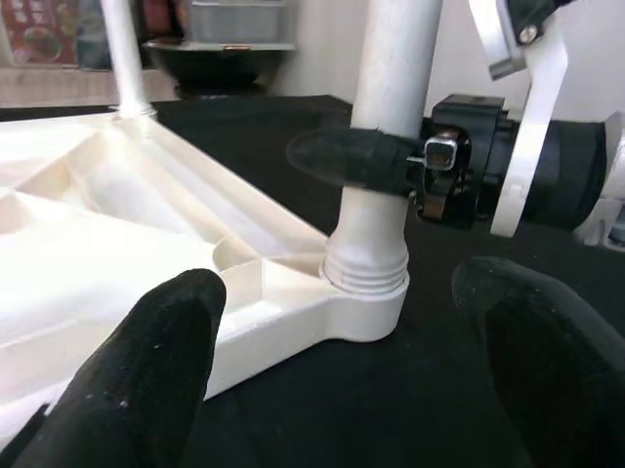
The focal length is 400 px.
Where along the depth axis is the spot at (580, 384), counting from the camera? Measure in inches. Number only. 2.4
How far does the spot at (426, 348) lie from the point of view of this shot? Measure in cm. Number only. 25.0
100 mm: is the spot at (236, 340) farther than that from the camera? Yes.
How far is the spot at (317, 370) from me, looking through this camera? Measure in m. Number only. 0.227
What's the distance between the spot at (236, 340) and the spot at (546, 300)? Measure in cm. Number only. 15.9
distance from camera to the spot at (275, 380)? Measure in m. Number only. 0.219
